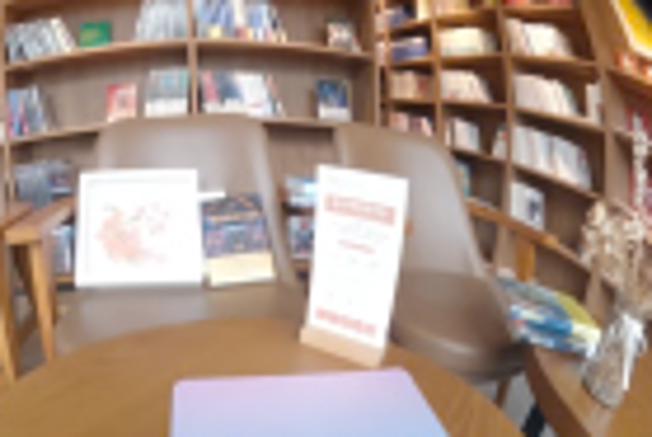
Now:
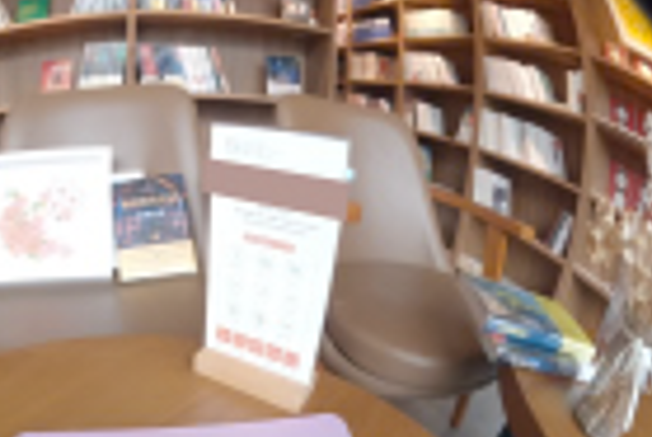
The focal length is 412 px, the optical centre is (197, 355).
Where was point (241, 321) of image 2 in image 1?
[335, 303]
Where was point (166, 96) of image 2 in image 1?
[241, 124]
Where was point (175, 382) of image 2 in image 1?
[287, 348]
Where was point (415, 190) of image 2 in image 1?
[455, 207]
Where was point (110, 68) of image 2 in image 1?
[175, 93]
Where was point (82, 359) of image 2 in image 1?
[212, 333]
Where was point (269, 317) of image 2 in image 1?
[356, 299]
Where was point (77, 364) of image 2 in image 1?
[209, 336]
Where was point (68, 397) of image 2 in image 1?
[209, 357]
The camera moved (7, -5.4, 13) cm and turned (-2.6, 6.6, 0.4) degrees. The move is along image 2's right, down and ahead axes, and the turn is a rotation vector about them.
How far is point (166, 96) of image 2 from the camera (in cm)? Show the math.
In image 1: (241, 124)
Lens distortion: too large to triangulate
Estimated depth ≈ 79.6 cm
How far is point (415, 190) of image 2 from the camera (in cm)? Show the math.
In image 1: (455, 207)
Lens distortion: too large to triangulate
Estimated depth ≈ 92.3 cm
